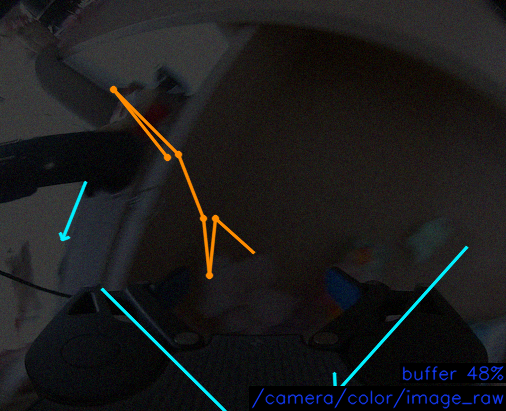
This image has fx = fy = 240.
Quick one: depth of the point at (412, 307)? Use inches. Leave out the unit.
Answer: 2.5
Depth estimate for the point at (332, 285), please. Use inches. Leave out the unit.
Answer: 4.6
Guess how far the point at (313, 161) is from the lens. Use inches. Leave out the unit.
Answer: 9.3
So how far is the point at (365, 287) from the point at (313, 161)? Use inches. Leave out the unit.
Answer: 6.7
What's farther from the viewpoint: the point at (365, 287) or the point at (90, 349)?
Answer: point at (365, 287)
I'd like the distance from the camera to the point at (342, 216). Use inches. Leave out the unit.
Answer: 8.8
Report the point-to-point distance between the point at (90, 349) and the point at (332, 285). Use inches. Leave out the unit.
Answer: 4.4
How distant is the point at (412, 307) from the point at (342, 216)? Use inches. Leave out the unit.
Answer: 6.5
